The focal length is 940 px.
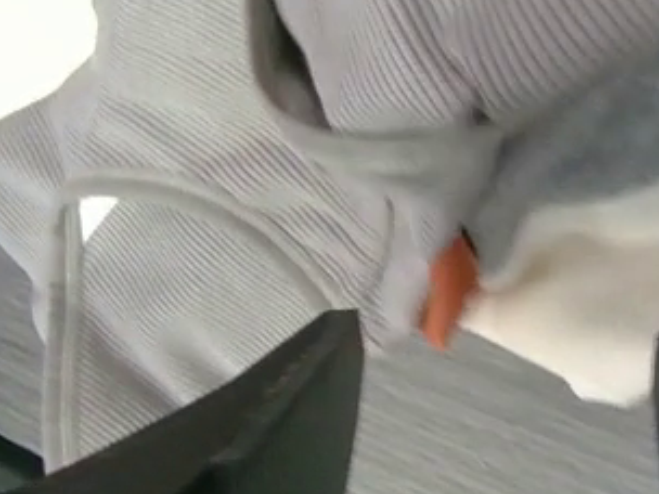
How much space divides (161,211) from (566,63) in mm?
134

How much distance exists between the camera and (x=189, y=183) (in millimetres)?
231

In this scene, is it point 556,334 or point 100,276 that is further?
point 100,276

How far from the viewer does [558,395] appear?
21.6 centimetres

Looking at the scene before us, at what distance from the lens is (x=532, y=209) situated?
0.578ft

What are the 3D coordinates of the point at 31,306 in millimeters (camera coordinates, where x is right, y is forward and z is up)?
(-88, 310, -18)

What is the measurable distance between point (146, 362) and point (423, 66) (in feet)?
0.512

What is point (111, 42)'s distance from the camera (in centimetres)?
22.7

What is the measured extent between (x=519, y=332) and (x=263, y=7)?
8.4cm

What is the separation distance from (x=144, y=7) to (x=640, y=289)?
12.0 cm

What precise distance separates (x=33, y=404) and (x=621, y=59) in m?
0.249

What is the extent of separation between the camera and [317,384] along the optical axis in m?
0.123

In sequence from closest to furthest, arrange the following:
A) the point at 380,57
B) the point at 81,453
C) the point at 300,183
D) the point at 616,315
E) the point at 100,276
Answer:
the point at 380,57, the point at 616,315, the point at 300,183, the point at 100,276, the point at 81,453

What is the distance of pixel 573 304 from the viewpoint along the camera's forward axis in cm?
18.9

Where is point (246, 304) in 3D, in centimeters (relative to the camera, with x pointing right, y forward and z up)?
(-1.9, 24.0, -1.4)

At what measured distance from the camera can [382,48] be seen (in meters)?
0.148

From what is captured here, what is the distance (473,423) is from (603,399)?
0.038 metres

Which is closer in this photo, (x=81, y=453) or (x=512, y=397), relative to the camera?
(x=512, y=397)

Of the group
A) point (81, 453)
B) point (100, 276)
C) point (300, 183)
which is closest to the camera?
point (300, 183)

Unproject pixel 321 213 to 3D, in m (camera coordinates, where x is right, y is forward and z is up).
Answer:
(-0.001, 0.213, 0.008)

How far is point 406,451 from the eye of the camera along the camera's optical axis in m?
0.245

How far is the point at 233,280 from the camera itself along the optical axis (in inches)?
9.37

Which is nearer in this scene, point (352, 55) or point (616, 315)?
point (352, 55)
